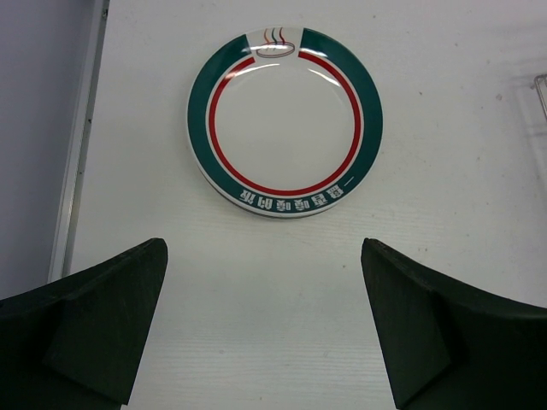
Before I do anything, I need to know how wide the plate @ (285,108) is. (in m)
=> 0.198 m
